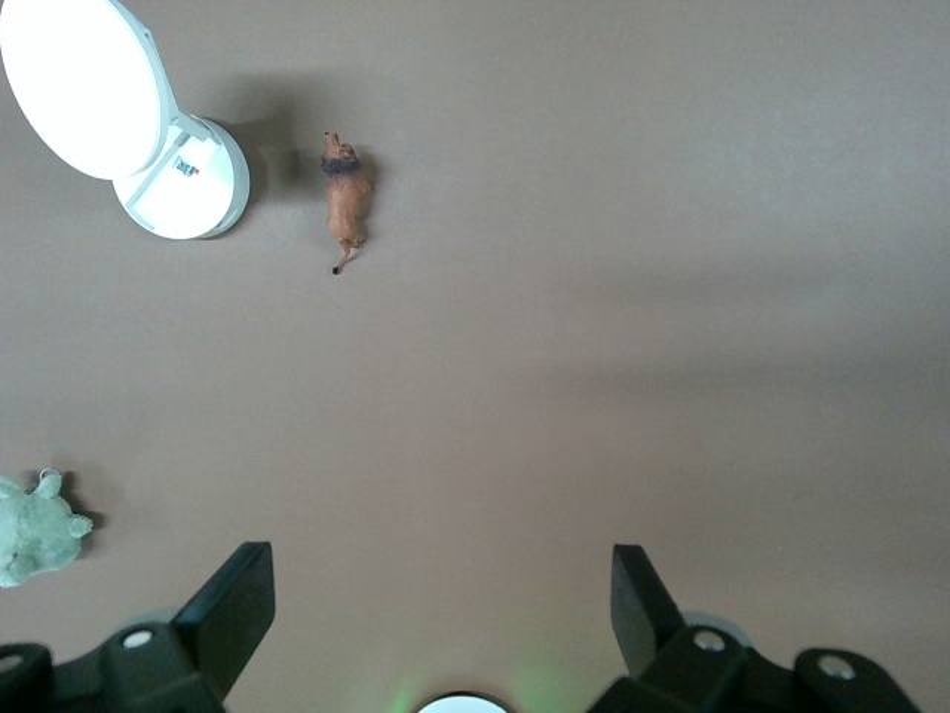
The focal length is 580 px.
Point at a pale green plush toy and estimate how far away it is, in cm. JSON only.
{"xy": [36, 528], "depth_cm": 61.7}
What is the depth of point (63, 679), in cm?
10.3
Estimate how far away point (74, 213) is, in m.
0.577
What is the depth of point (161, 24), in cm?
53.6
